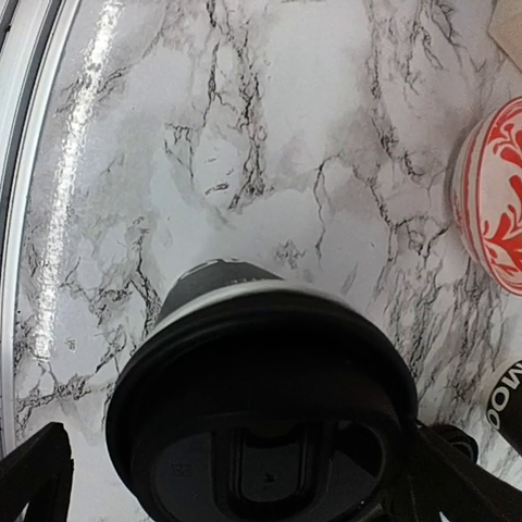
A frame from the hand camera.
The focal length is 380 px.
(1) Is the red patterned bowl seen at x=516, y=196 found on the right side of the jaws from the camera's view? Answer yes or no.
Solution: Yes.
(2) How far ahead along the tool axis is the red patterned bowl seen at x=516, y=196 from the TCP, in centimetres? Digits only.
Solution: 13.9
